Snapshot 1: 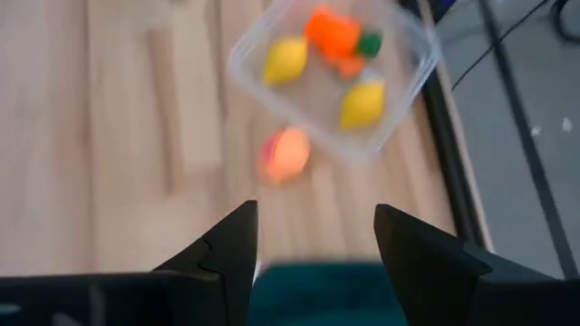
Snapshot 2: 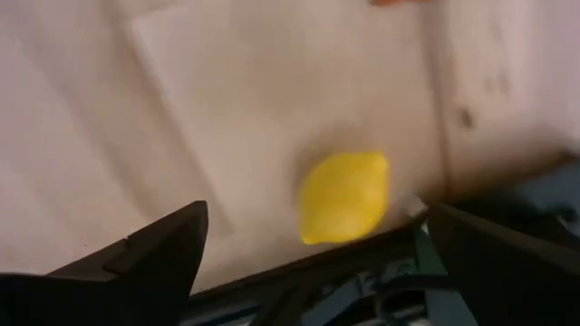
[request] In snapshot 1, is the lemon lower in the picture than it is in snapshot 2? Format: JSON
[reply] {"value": "no"}
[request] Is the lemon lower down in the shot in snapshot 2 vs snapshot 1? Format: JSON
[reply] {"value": "yes"}
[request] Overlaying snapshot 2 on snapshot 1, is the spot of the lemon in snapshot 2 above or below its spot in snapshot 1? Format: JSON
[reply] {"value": "below"}
